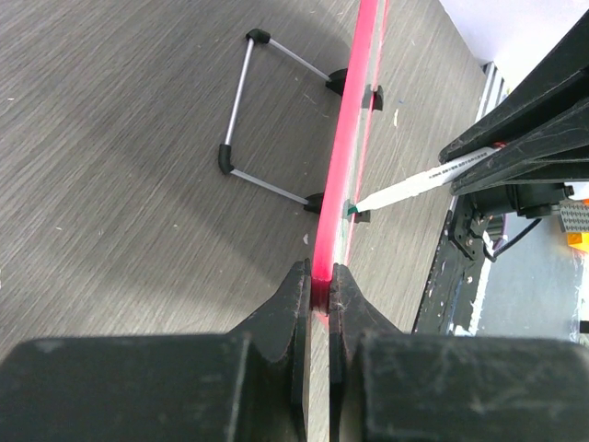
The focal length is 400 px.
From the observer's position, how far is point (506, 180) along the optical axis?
0.192 m

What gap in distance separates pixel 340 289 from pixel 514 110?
4.90 inches

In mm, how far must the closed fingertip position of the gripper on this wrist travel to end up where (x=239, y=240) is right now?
213

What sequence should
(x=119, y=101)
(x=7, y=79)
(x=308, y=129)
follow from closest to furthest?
(x=7, y=79) < (x=119, y=101) < (x=308, y=129)

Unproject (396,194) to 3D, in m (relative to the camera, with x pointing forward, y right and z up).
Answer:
(0.198, 0.052, 0.013)

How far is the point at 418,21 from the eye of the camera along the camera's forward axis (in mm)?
596

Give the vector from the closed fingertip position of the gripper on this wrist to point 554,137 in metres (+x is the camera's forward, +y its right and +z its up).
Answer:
(0.008, 0.099, 0.053)

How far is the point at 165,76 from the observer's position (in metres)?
0.336

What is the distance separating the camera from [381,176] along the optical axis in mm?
485

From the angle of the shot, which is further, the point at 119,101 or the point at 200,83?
the point at 200,83

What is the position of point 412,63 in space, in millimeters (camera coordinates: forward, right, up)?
(566, 172, 228)

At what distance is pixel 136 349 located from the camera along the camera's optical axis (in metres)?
0.035

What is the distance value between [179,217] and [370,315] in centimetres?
26.1

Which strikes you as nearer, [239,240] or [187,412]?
[187,412]

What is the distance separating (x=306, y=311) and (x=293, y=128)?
336 millimetres

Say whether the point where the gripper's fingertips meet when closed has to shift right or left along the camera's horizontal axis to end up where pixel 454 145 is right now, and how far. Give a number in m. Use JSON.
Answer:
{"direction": "right", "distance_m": 0.070}

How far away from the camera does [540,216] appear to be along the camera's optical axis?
530 mm

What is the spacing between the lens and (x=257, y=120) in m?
0.386

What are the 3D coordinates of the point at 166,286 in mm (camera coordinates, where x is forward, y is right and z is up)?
(311, -97, -50)

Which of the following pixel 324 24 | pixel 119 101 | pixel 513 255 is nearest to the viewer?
pixel 119 101

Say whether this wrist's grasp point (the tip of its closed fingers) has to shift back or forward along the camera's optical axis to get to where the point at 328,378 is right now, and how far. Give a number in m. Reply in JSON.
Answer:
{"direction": "back", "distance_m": 0.102}

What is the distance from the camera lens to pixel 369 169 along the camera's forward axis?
47.2cm

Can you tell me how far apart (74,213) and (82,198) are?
0.46 inches

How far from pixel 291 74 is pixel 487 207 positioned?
0.358 meters

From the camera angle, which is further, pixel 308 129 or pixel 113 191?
pixel 308 129

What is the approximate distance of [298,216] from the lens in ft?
1.304

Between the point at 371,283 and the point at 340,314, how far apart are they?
366 millimetres
